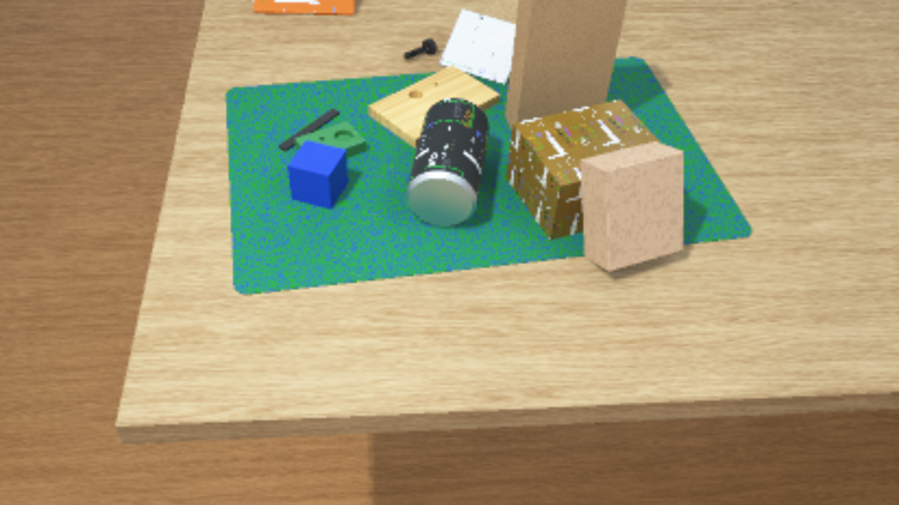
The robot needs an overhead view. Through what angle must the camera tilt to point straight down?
approximately 45°
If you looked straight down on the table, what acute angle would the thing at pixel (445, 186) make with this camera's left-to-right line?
approximately 83°
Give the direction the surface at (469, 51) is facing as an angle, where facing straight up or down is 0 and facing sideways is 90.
approximately 36°
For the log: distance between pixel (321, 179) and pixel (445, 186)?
approximately 4.7 in
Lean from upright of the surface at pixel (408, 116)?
approximately 89°
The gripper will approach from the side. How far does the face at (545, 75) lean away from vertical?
approximately 0°
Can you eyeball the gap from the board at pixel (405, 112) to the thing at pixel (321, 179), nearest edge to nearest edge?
approximately 3.4 in
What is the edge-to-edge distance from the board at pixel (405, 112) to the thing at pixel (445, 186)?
approximately 0.4 in
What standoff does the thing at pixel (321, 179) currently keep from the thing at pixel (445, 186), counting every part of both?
approximately 2.5 in
